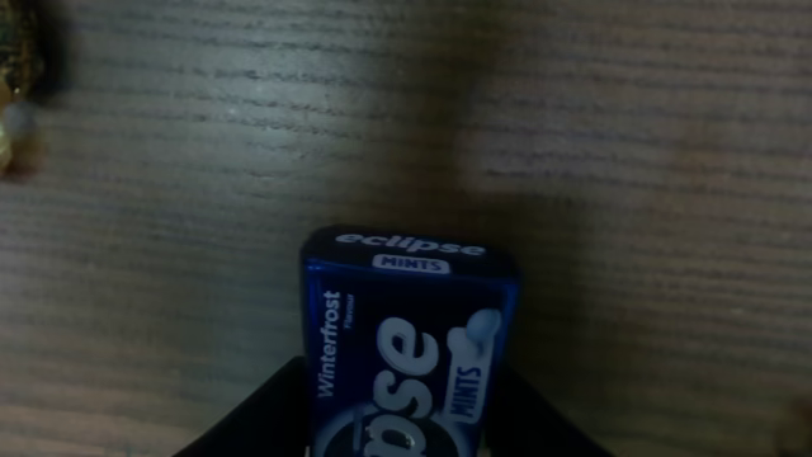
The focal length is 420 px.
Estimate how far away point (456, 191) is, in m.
0.087
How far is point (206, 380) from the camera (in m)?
0.100
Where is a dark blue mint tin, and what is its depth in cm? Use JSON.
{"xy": [410, 300], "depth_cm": 6.9}
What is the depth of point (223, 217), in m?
0.090
